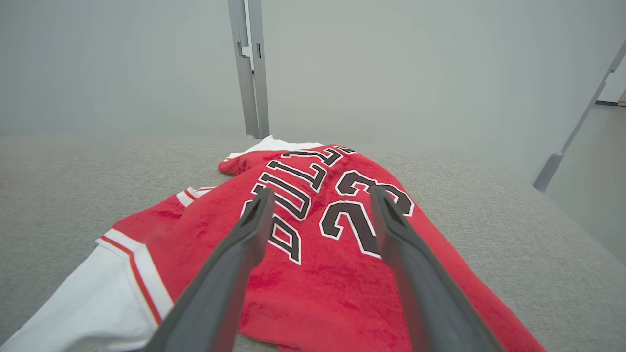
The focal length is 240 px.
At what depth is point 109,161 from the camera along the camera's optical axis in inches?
13.93

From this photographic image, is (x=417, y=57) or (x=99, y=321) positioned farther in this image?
(x=417, y=57)

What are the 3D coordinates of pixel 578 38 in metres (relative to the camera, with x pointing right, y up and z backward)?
(0.692, 0.361, -0.582)

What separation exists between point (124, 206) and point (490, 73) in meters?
0.85

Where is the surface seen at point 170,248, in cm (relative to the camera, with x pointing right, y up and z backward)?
(-10.6, -5.3, -17.6)

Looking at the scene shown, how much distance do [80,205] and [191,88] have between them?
533 mm

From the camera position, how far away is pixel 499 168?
0.40m

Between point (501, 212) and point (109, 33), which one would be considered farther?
point (109, 33)

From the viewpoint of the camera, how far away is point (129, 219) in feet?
0.78

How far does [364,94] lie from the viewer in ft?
2.25

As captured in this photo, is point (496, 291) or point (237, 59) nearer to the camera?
point (496, 291)

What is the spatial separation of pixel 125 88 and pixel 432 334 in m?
0.94

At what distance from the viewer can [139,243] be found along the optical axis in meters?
0.21

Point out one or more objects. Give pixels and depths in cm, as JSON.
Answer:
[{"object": "garment", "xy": [318, 279], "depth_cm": 19.9}]

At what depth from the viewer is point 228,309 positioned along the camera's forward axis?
0.06m

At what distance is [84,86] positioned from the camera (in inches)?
27.84

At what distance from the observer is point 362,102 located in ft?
2.29

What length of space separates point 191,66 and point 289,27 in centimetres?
30.0
